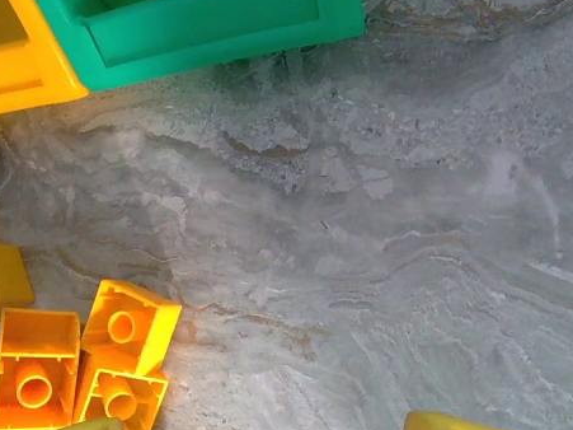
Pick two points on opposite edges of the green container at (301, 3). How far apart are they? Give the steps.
Actual size ~ 12.2 cm
Edges: (46, 17), (364, 17)
Size in the image = 364 - 46 = 318 px
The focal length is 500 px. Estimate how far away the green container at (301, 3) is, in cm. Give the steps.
Distance from the camera = focal length * actual size / size in the image = 500 * 12.2 / 318 = 19.2 cm
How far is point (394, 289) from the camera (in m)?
0.20
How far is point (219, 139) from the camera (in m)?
0.23
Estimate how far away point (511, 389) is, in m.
0.18
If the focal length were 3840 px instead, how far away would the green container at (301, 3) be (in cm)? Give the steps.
Distance from the camera = focal length * actual size / size in the image = 3840 * 12.2 / 318 = 147.3 cm
